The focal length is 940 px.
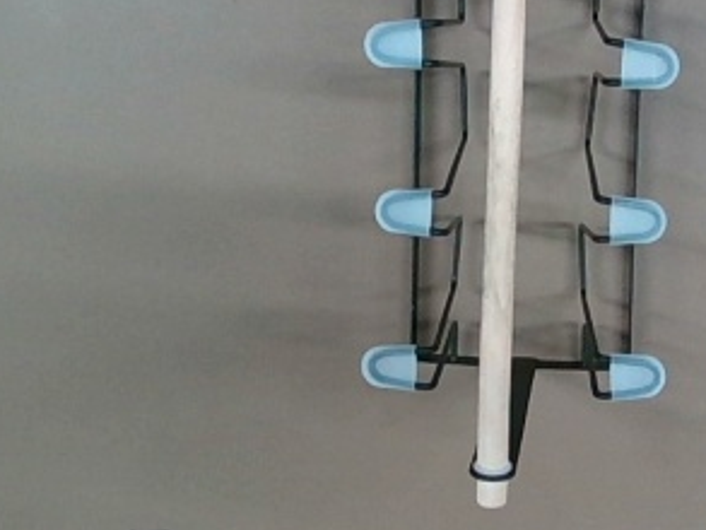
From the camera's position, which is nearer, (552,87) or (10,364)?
(552,87)

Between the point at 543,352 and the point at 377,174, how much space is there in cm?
14.7

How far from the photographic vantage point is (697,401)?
544 millimetres

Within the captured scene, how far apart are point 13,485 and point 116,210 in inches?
7.85

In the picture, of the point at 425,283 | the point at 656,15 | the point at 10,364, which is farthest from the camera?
the point at 10,364

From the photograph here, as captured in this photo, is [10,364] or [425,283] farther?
[10,364]

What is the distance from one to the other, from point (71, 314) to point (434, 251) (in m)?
0.237

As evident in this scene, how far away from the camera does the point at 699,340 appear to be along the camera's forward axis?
0.536 m

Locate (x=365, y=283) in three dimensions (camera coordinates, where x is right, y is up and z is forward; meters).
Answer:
(0.009, -0.010, 0.579)

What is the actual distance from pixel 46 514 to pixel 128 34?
317 millimetres

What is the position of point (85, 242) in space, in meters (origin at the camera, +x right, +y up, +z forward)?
(-0.163, 0.016, 0.618)

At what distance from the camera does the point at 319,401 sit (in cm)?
60.2

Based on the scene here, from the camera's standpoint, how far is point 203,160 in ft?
1.931

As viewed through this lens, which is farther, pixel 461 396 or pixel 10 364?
pixel 10 364

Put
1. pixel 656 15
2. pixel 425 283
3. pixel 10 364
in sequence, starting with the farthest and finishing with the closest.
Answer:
pixel 10 364 > pixel 425 283 > pixel 656 15

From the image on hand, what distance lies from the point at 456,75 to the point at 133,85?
19.8 cm

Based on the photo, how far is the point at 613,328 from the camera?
1.797 ft

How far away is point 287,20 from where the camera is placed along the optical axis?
1.832ft

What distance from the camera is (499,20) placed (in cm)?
36.9

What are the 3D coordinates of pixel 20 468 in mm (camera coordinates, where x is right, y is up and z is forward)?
(-211, -130, 661)

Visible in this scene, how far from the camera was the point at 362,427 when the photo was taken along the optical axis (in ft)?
1.964

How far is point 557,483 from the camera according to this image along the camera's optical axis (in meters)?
0.575

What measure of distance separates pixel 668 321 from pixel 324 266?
21.1 cm
